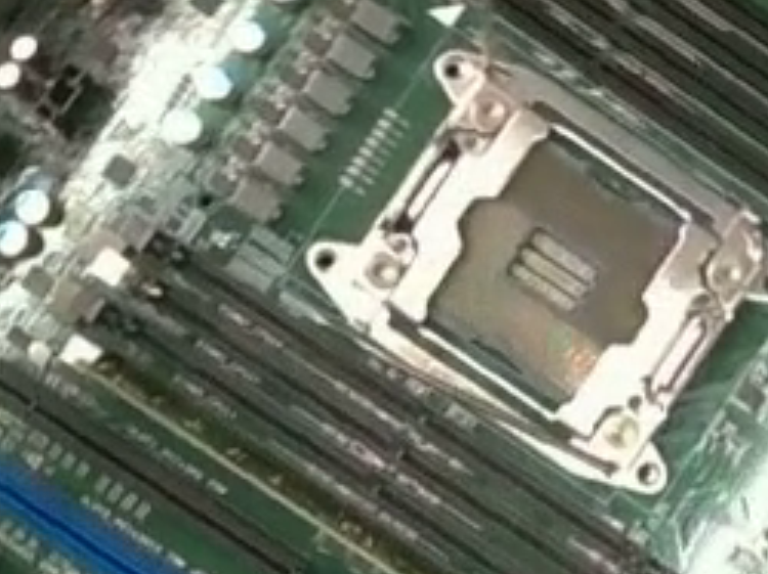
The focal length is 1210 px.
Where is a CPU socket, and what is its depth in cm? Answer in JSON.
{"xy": [554, 271], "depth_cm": 29.5}
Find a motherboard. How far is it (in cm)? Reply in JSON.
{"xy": [382, 280], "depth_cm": 29.0}
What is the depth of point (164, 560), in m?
0.296
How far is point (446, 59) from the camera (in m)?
0.294
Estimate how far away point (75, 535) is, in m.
0.288
